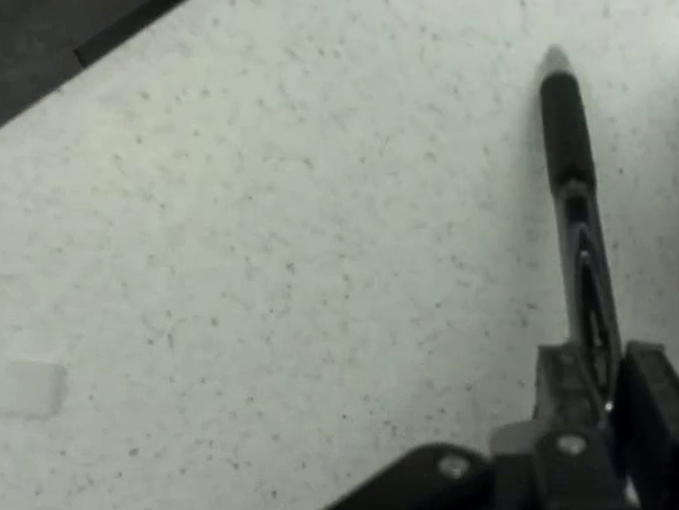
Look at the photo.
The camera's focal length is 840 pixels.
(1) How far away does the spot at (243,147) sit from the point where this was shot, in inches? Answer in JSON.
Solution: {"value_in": 10.1}
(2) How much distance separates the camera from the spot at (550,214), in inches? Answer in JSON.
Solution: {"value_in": 9.8}
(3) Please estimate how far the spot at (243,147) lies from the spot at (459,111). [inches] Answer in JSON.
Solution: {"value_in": 2.6}
